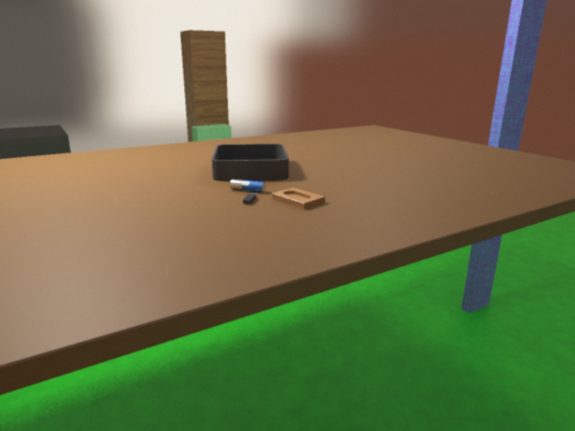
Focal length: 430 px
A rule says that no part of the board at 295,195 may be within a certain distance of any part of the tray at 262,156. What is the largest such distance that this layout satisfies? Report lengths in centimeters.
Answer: 10
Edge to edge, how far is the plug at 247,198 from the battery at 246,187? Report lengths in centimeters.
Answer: 2
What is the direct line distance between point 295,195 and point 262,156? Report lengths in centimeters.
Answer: 33
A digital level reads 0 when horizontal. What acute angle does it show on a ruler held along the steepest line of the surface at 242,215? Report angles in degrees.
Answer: 0
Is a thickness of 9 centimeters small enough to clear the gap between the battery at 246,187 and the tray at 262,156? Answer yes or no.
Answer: no
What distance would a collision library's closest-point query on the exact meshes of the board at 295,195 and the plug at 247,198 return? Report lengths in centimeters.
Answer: 3
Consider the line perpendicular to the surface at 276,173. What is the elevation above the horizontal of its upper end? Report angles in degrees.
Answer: 0
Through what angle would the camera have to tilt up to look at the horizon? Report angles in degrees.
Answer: 20
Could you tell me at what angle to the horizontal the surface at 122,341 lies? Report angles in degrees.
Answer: 90
